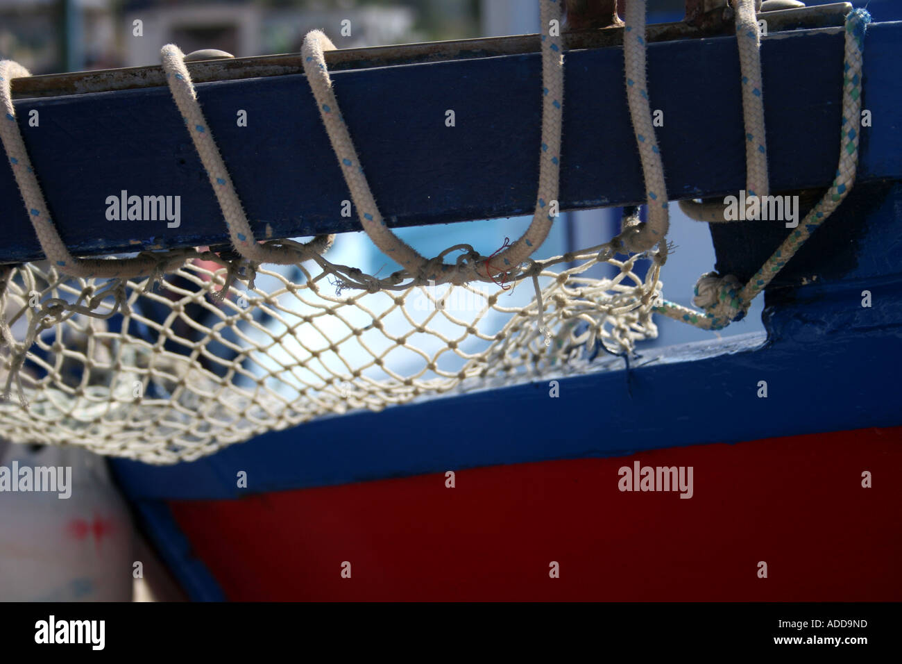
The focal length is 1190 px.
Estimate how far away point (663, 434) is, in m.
0.874
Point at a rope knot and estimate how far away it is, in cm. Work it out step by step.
Pixel: (721, 297)
Edge pixels: (699, 278), (744, 317)
Apparent span = √((744 - 699)² + (317 - 278)²) = 60 px
True span ≈ 4.0 cm
Distance from the camera = focal length · true span / apparent span = 1190 · 4.0 / 60 = 79.3 cm
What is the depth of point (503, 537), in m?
0.964
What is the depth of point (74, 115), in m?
0.694
